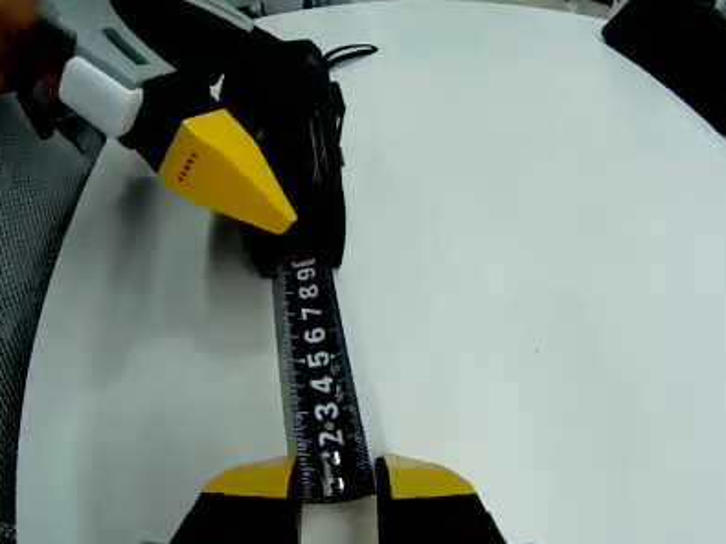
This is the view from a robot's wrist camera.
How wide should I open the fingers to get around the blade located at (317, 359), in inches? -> 0.9 inches
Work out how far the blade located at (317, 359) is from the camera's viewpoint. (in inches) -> 5.3 inches
